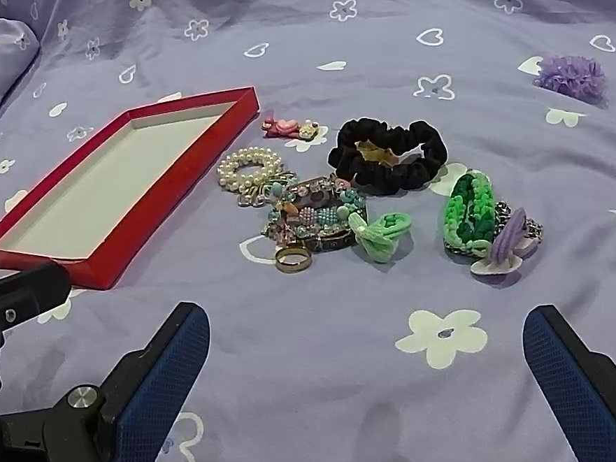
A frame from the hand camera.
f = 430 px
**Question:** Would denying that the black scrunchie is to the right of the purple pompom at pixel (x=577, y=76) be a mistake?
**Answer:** no

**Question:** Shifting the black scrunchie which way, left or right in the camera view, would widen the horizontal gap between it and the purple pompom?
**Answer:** left

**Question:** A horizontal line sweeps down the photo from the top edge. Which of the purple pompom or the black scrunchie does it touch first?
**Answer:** the purple pompom

